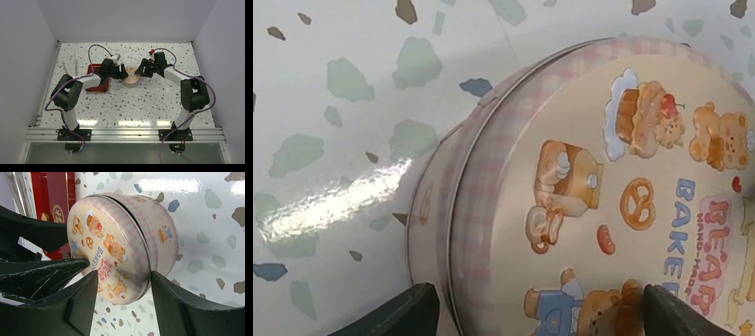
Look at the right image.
Question: How far forward until the jaws are level with the tin at (x=607, y=200)?
Answer: Around 1.7 centimetres to go.

Question: Which way, and how far, should the hand shift sideways to be centered on the tin at (x=607, y=200)?
Answer: 2.1 centimetres right, roughly.

